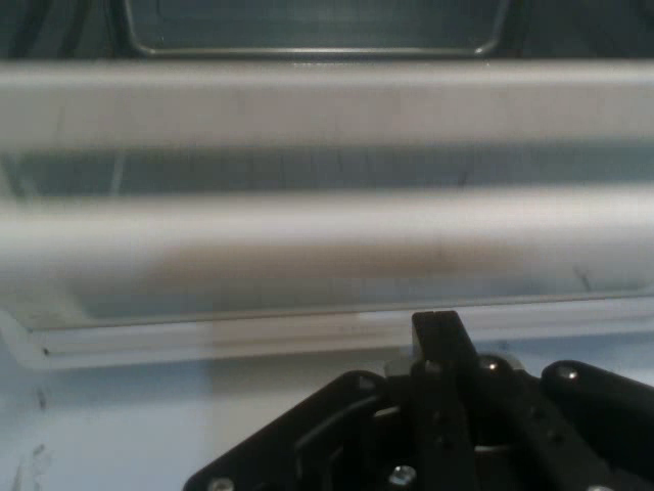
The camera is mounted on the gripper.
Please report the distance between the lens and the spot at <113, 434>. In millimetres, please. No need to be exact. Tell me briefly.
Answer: Depth: 385 mm.
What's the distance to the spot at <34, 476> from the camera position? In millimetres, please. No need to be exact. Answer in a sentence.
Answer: That's 365 mm.
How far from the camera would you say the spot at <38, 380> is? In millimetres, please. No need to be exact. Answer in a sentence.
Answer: I'd estimate 410 mm.
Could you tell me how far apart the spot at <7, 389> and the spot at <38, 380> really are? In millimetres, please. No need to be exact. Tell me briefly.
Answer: Straight line: 19 mm.
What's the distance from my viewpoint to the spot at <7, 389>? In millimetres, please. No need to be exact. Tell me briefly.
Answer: Roughly 404 mm from the viewpoint.
